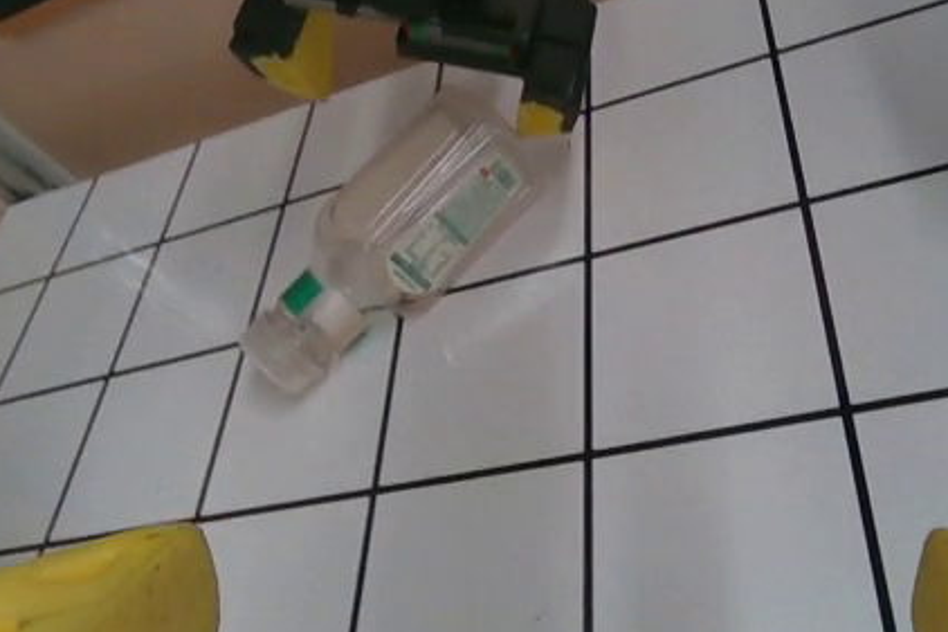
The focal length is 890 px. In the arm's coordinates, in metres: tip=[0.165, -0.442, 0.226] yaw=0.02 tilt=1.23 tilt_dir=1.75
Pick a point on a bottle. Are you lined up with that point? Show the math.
Bottle: at (436, 196)
Going straight down, the gripper lands: below the image
Gap right in the image: about -0.127 m
Gap up in the image: about 0.250 m
Image right, in the arm's axes = (cos(yaw), sin(yaw)) = (cos(0.02), sin(0.02)) = (1.000, 0.020)
Image up, in the arm's axes = (-sin(yaw), cos(yaw)) = (-0.020, 1.000)
Move = gap right * image right + gap up * image up = -0.127 * (1.000, 0.020) + 0.250 * (-0.020, 1.000) = (-0.132, 0.247) m
New position = tip + move = (0.165, -0.442) + (-0.132, 0.247) = (0.033, -0.195) m
Length of the move = sqrt((-0.132)^2 + 0.247^2) = 0.280 m
Lined up (within 0.02 m)? 0.280 >= 0.02, so no
